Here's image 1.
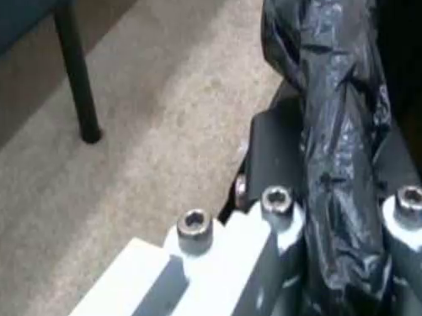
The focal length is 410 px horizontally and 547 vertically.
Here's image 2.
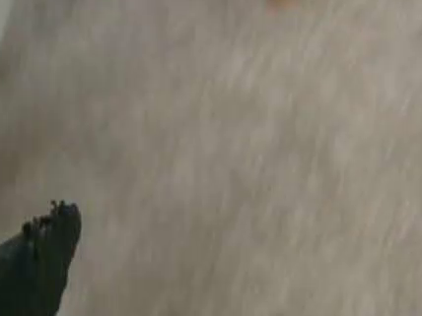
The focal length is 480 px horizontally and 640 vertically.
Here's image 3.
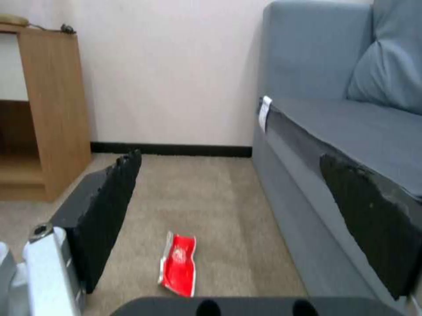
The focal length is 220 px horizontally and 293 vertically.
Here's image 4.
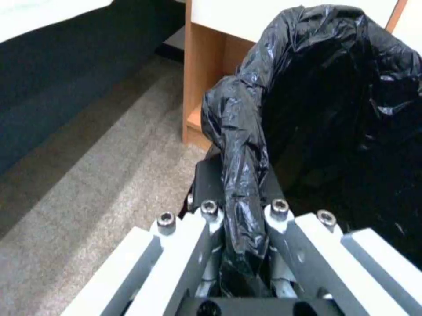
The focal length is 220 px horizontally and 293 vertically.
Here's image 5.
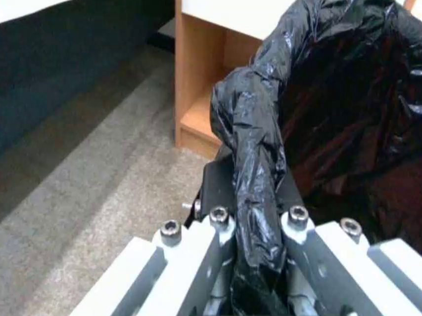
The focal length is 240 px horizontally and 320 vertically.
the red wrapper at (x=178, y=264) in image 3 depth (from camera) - 0.552 m
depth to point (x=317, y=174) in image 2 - 0.358 m
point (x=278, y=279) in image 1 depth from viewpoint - 0.088 m
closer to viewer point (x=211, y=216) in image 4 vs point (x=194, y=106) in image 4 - point (x=211, y=216) in image 4
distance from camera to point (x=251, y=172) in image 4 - 0.091 m
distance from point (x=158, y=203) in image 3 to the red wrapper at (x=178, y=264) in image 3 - 0.306 m
